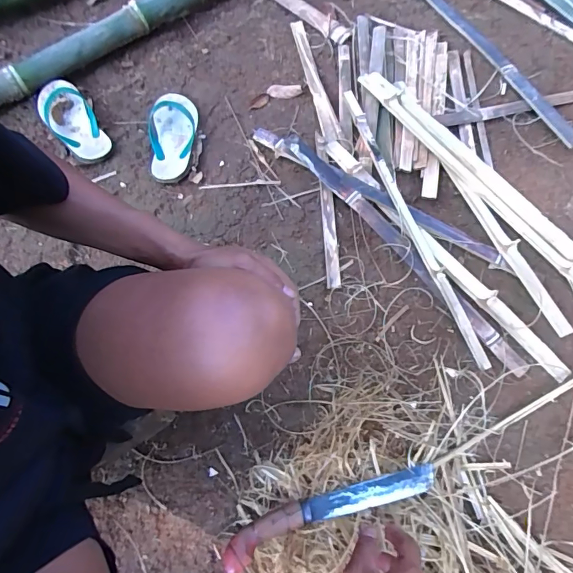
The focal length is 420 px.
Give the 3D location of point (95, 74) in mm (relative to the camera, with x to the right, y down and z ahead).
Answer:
(-459, -509, 1011)

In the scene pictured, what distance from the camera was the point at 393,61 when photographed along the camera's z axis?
1012 millimetres

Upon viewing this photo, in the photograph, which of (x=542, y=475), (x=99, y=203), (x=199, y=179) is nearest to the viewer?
(x=99, y=203)

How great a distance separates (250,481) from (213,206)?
0.524 m

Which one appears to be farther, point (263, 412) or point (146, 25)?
point (146, 25)

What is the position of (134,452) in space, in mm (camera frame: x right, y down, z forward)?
(-251, 275, 695)

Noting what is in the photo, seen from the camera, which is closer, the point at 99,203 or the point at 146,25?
the point at 99,203

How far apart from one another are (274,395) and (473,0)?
1.163 metres

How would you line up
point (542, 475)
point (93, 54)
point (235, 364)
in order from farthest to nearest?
point (93, 54) → point (542, 475) → point (235, 364)

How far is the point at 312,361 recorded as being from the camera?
739 millimetres

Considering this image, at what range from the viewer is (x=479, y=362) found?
0.735 metres

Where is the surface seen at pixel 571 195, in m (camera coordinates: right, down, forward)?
(0.592, -0.188, 0.872)

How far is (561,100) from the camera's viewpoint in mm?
984

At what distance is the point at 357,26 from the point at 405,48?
13.9 centimetres

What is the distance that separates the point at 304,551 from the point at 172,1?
1196mm

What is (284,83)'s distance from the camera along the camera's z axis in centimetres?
101.5

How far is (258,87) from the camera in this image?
1.009 m

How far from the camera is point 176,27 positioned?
3.566 feet

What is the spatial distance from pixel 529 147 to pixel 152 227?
2.884 feet

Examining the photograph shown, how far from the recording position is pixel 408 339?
2.587 feet

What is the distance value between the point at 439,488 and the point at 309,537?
224 millimetres

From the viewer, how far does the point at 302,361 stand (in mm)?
738

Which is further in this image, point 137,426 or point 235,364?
point 137,426
